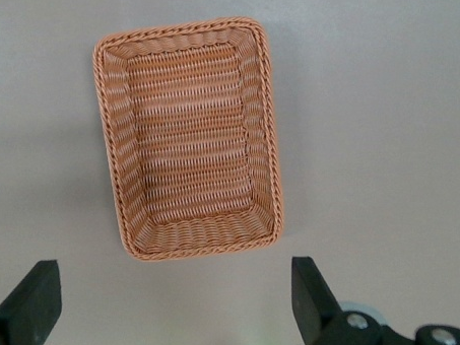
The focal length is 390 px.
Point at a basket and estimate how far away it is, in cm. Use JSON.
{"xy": [185, 89], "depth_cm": 60.3}
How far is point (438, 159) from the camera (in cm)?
61.9
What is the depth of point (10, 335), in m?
0.112
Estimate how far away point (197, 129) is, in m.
0.613
